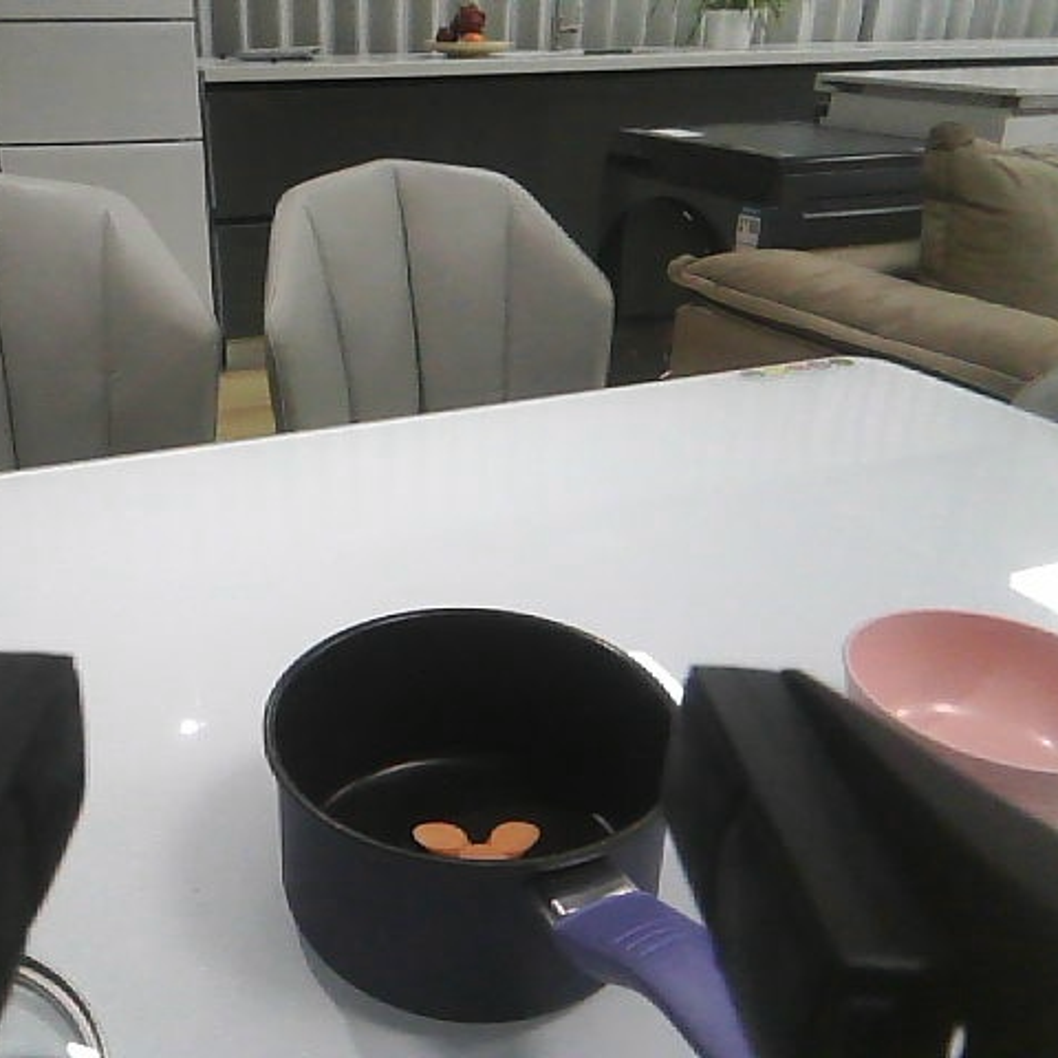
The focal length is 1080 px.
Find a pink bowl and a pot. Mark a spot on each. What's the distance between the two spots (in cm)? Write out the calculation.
Pink bowl: at (981, 684), depth ≈ 56.4 cm
Pot: at (472, 721), depth ≈ 52.4 cm
Offset in the image plane ≈ 26.7 cm
Depth offset = 56.4 - 52.4 = 4.0 cm
Total distance = √(offset in the image plane² + depth offset²) = √(26.7² + 4.0²) = 27.0 cm
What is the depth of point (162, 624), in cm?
67.5
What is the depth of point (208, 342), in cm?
130.8
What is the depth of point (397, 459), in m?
0.915
